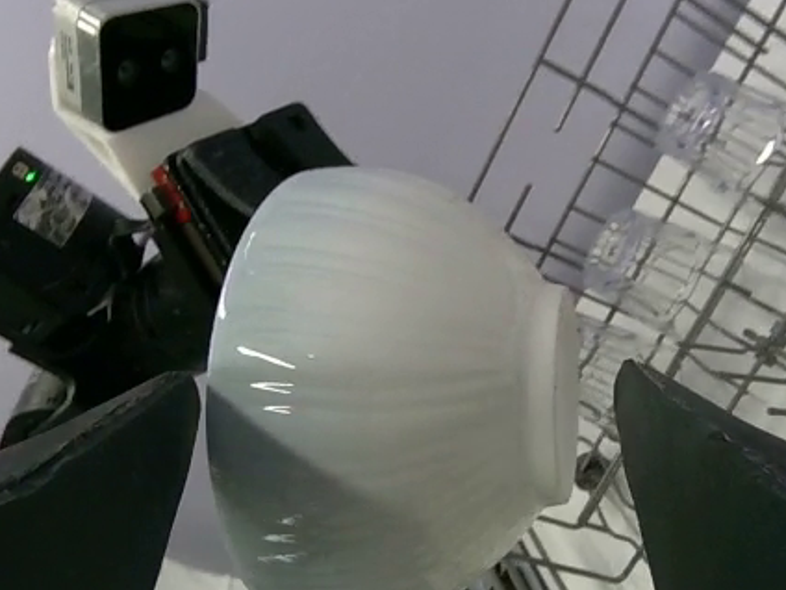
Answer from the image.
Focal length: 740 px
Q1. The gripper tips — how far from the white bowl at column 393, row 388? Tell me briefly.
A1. 0.3 cm from the fingertips.

